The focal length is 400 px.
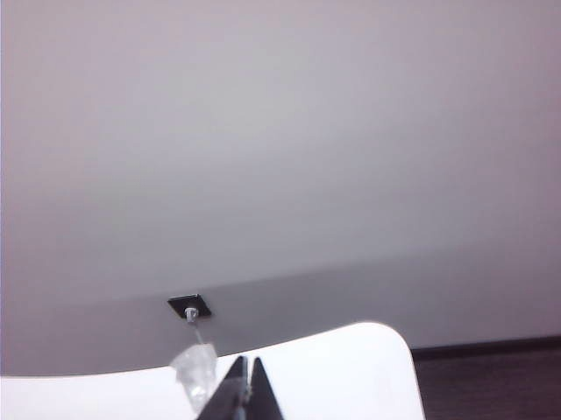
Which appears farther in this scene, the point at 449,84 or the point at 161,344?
the point at 161,344

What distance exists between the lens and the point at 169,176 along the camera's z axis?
2.530 feet

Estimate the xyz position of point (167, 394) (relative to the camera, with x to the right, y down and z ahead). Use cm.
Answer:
(-14.9, 23.6, 50.8)

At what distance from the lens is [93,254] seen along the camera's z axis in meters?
0.93

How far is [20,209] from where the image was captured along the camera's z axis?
84.8cm

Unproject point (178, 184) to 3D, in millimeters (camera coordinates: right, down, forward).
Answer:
(-210, -48, 781)

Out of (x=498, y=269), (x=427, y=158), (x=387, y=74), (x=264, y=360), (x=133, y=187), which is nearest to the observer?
(x=264, y=360)

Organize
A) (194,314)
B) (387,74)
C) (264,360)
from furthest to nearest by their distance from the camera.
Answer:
(194,314), (387,74), (264,360)

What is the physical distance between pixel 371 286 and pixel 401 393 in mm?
537

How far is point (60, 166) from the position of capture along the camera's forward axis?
2.529 feet

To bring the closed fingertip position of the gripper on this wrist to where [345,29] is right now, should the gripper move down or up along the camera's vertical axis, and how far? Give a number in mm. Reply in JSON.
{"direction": "up", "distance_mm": 294}

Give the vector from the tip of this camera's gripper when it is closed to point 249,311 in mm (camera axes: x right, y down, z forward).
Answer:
(-86, 233, 946)

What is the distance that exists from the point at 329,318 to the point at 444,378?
1.249 ft

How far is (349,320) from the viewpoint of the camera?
3.431 ft

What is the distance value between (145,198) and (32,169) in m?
0.22

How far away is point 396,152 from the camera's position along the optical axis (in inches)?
27.59

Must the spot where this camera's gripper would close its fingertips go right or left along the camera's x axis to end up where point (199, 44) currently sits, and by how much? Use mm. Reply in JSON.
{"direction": "left", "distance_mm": 121}

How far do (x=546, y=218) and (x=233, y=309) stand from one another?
0.74 metres

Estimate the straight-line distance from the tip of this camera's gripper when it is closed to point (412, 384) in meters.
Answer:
0.39

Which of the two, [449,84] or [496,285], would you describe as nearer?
[449,84]

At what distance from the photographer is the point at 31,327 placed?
3.776ft

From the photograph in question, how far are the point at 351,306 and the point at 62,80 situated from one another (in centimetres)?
78.3

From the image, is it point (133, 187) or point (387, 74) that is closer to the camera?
point (387, 74)

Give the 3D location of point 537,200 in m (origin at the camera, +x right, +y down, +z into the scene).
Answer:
(0.475, -0.015, 0.754)

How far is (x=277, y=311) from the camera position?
1035 mm

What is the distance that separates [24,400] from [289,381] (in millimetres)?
394

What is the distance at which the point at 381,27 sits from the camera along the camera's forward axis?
56.6 cm
